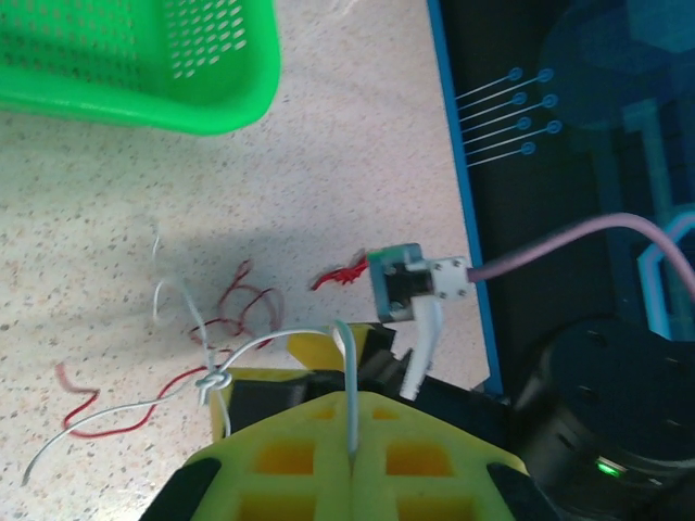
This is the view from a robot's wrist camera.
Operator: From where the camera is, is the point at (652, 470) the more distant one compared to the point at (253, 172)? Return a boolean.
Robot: False
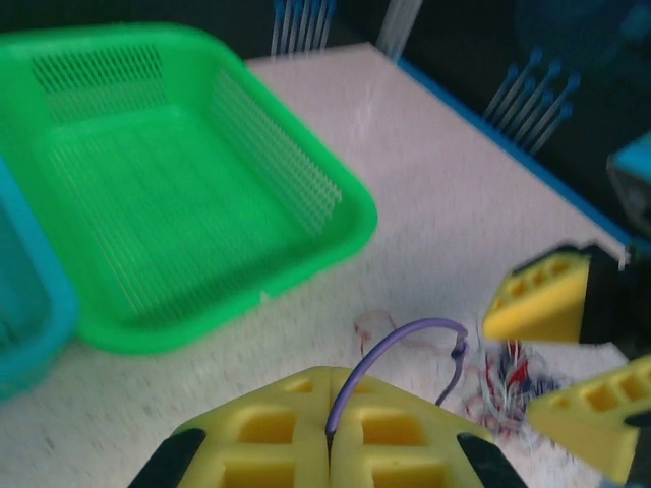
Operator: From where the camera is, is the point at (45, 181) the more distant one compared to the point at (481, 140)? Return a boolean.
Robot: False
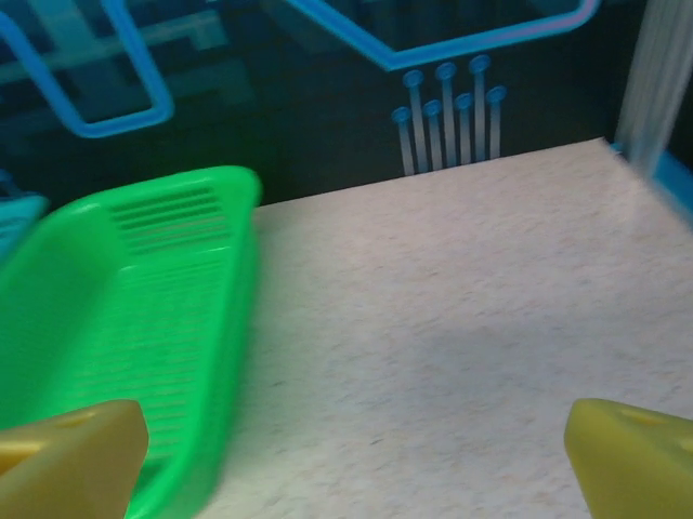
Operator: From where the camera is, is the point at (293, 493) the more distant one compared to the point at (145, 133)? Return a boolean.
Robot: False
